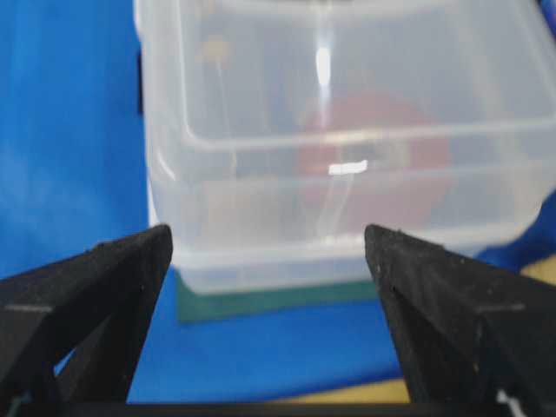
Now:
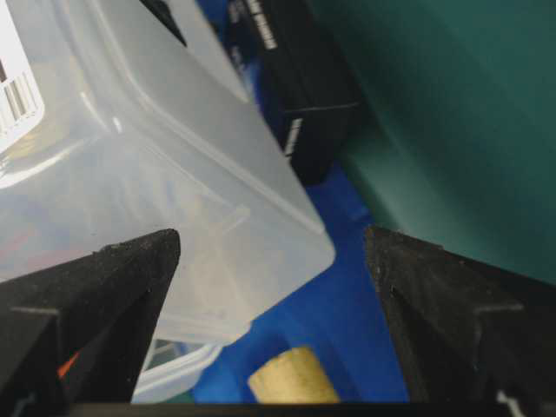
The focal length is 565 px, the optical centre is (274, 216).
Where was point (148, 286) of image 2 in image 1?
on the gripper
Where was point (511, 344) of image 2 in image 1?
on the gripper
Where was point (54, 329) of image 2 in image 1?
on the gripper
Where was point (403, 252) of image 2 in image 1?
on the gripper
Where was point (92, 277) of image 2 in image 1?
on the gripper
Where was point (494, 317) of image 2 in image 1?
on the gripper
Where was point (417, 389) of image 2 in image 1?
on the gripper
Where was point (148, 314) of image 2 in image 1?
on the gripper
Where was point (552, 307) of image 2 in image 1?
on the gripper
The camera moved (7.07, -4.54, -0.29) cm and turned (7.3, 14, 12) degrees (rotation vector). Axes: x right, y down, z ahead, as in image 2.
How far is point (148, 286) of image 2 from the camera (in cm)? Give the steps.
Same point in image 1: it moves with the camera, so can't triangulate
Depth by eye ≈ 13.2 cm
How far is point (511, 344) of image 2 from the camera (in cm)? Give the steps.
Same point in image 1: it moves with the camera, so can't triangulate
Depth by eye ≈ 7.8 cm
